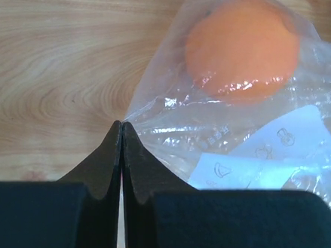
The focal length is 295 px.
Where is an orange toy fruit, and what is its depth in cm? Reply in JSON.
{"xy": [242, 51], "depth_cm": 19.2}
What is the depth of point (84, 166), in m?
0.092
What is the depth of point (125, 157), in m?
0.100
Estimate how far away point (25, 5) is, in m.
0.177
